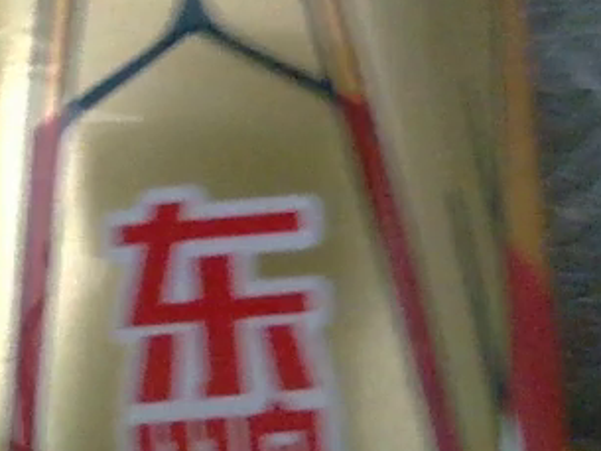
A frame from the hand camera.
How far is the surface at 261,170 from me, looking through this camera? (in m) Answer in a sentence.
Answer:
The range from the camera to the surface at 261,170 is 0.060 metres.
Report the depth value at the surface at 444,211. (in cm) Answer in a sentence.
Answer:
Looking through the camera, the surface at 444,211 is about 6.2 centimetres away.
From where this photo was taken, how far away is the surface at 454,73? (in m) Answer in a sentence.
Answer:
The surface at 454,73 is at a depth of 0.064 metres.
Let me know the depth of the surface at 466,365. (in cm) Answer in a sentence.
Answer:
From where the picture was taken, the surface at 466,365 is about 6.2 centimetres away.
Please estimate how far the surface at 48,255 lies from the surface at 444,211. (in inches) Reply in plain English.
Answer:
Straight-line distance, the surface at 48,255 to the surface at 444,211: 1.2 inches.
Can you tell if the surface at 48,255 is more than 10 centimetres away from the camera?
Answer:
No
